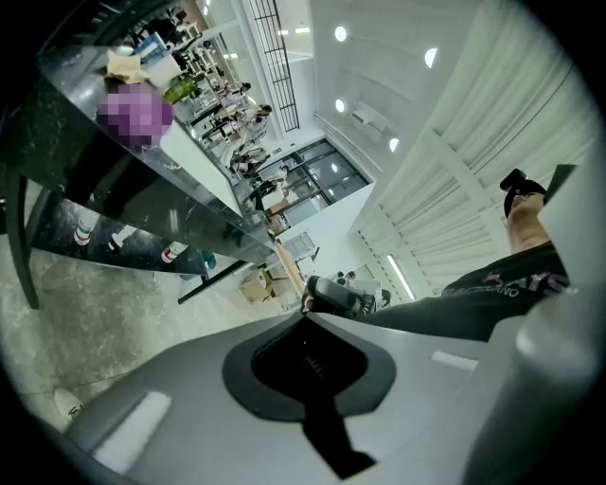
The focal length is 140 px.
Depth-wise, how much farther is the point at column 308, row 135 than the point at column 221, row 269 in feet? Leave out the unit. 13.6
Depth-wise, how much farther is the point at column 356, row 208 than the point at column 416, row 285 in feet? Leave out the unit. 6.7
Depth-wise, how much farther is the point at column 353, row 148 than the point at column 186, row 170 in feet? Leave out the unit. 15.8
